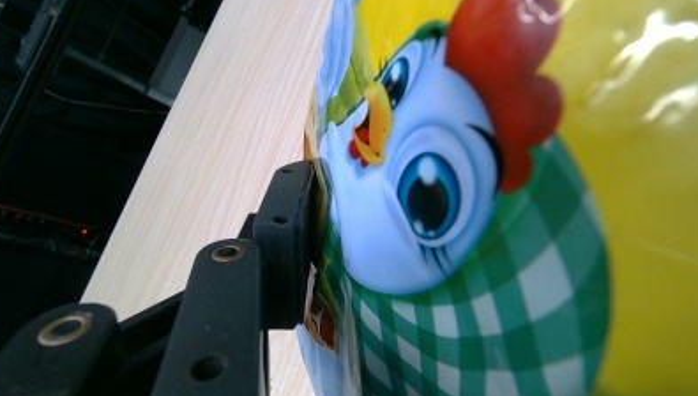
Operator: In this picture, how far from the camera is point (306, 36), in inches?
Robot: 12.1 in, roughly.
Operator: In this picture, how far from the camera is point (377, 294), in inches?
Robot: 2.8 in, roughly.
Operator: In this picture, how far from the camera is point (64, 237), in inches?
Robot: 65.1 in, roughly.
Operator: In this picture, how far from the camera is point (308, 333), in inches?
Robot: 4.1 in, roughly.
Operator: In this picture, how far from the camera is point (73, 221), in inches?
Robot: 66.8 in, roughly.
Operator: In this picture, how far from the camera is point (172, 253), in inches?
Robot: 13.4 in, roughly.
